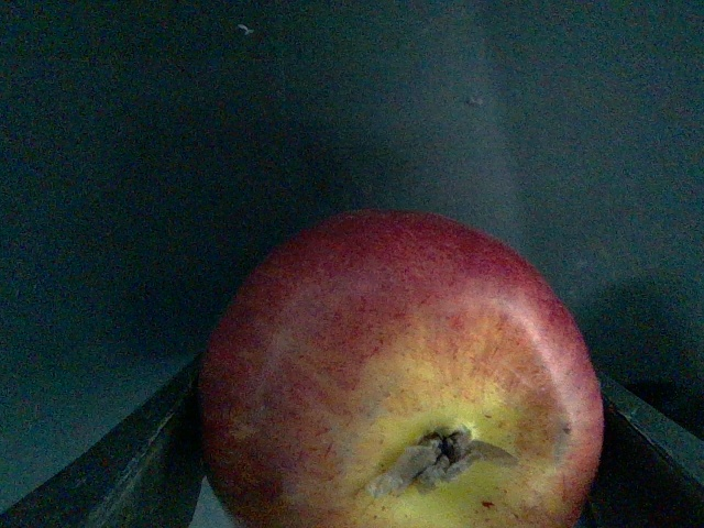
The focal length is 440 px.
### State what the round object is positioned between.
Two dark gripper fingers

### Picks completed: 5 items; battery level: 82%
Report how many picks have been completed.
5 items have been picked so far.

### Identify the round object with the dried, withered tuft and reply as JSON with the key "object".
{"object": "apple"}

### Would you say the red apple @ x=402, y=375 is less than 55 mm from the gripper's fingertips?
Yes.

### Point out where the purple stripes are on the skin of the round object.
The round object has no purple stripes; its skin is a blend of red and yellow.

